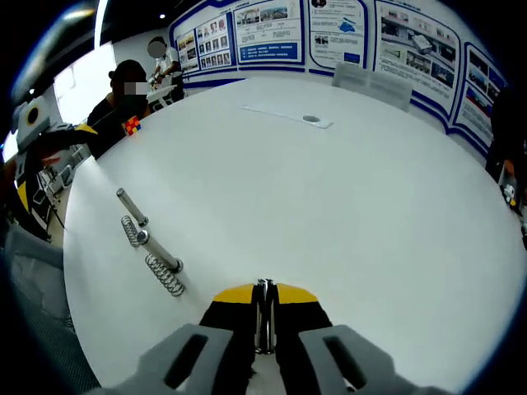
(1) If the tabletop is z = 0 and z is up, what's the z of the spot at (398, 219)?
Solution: ~0 millimeters
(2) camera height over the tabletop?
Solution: ~146 millimeters
